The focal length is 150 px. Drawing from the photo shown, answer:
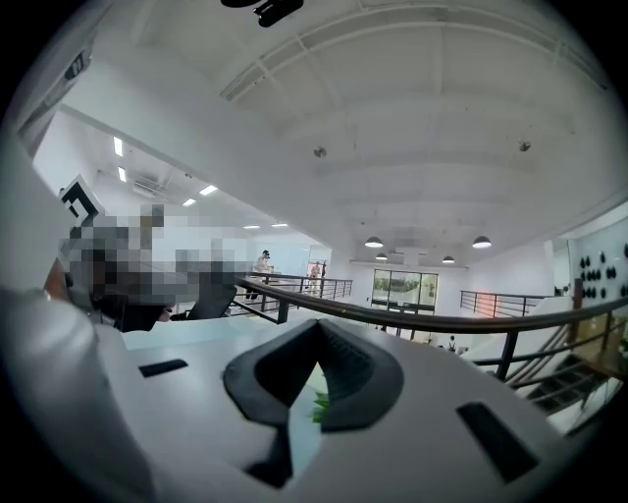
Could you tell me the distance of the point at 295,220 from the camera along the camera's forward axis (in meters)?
3.40

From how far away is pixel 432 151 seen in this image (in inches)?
84.16

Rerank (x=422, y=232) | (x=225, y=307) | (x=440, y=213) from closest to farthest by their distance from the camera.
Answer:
(x=225, y=307) → (x=440, y=213) → (x=422, y=232)

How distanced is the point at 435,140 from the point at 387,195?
6.390 feet

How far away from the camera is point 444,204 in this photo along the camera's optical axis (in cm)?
326.7

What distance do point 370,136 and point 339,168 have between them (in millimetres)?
1088

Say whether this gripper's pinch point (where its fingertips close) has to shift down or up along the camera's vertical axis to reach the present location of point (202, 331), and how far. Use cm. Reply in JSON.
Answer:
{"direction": "down", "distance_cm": 38.4}

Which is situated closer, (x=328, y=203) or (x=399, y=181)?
(x=399, y=181)

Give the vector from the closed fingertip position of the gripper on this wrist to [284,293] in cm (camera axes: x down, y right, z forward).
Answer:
(25.7, -23.8, 85.8)

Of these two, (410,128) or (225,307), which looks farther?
(410,128)

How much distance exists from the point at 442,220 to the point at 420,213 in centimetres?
86.3

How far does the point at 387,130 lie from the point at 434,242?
4.99 metres

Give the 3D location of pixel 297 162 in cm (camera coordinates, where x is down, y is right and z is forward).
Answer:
(-189.2, -50.0, 301.2)

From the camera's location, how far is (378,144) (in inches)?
94.20

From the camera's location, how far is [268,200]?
2.62m

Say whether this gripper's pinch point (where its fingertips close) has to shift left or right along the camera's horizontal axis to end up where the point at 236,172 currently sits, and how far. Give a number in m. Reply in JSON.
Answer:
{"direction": "left", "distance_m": 1.277}

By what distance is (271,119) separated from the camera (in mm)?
2072

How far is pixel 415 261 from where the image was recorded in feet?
18.02

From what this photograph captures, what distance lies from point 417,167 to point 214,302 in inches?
157.99

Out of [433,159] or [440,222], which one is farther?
[440,222]

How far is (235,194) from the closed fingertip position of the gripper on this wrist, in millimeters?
2491

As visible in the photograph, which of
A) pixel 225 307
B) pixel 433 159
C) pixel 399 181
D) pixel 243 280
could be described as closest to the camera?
pixel 225 307

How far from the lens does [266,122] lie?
2.09 meters

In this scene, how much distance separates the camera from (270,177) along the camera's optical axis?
2.53m

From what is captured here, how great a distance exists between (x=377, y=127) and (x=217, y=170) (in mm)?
2634

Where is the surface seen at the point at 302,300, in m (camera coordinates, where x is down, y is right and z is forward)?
(0.326, -0.108, 0.884)

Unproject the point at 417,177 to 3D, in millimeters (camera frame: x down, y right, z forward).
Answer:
(-1627, 2251, 2877)
